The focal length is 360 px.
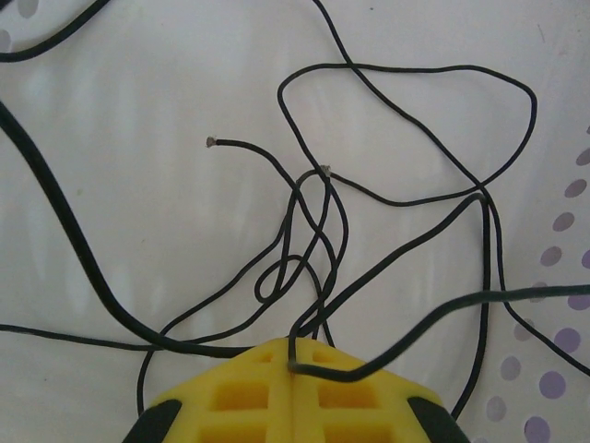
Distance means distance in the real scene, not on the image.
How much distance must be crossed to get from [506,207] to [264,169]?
0.11 m

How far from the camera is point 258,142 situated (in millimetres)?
136

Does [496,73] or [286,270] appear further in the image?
[496,73]

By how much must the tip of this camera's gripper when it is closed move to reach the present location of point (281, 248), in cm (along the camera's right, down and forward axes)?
(-0.4, -2.6, 4.1)

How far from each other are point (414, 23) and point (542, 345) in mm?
135

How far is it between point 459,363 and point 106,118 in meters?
0.16

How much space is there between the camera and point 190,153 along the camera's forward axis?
0.428 feet

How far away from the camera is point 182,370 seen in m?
0.12

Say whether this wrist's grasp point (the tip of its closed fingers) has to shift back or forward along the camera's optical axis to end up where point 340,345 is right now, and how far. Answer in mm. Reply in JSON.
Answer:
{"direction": "forward", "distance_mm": 43}

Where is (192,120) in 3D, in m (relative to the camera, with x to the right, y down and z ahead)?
(-0.035, -0.037, 0.131)

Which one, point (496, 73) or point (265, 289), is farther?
point (496, 73)

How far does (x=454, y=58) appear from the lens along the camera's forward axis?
0.16m

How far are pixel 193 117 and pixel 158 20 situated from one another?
38mm

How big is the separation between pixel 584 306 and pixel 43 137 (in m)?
0.19

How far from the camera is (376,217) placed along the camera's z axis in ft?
0.47

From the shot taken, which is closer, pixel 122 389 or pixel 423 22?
pixel 122 389

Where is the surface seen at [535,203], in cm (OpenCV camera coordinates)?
(10.5, -0.8, 15.3)

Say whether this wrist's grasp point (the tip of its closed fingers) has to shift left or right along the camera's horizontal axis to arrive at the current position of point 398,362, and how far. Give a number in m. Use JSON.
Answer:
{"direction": "right", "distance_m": 0.042}

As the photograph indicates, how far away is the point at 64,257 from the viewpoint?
0.12m

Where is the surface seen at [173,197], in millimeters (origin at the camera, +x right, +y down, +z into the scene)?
(-41, -9, 128)

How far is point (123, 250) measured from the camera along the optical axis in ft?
0.40

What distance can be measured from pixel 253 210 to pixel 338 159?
3.9 centimetres

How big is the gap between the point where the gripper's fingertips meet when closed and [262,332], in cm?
3.9

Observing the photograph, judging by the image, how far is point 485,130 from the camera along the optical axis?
156 millimetres

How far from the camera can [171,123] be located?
130mm
